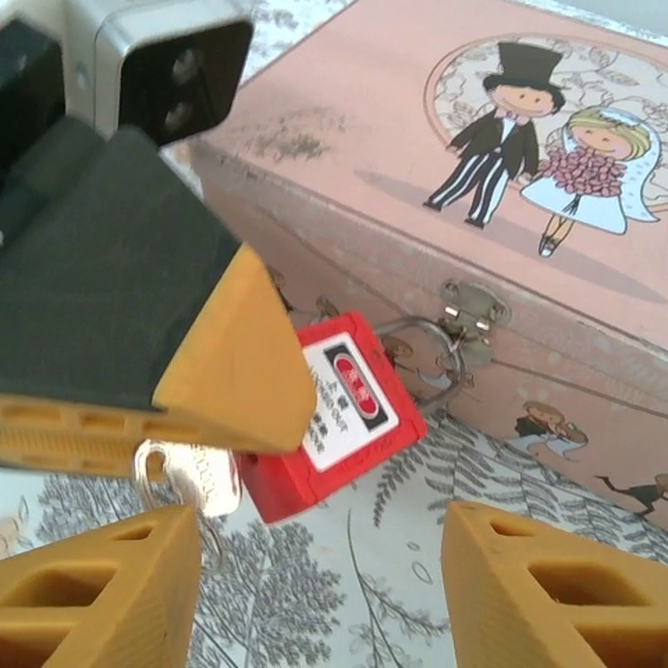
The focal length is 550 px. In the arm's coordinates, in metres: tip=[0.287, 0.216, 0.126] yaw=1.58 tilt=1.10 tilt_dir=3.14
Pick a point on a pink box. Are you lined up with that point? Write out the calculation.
Pink box: at (540, 265)
Where the gripper would land if lowered vertically: (315, 632)
Offset right in the picture ≈ 0.069 m
Offset up in the picture ≈ 0.088 m
Picture right, in the arm's axes = (cos(yaw), sin(yaw)) = (cos(1.58), sin(1.58)) = (-0.009, 1.000)
Picture up, in the arm's axes = (-sin(yaw), cos(yaw)) = (-1.000, -0.009)
Move = offset right · picture right + offset up · picture up = 0.069 · (-0.009, 1.000) + 0.088 · (-1.000, -0.009) = (-0.089, 0.068) m
Target = tip + move = (0.287, 0.216) + (-0.089, 0.068) = (0.198, 0.284) m
Length of the move = √((-0.089)² + 0.068²) = 0.112 m
Lined up (within 0.02 m)? 0.112 ≥ 0.02, so no
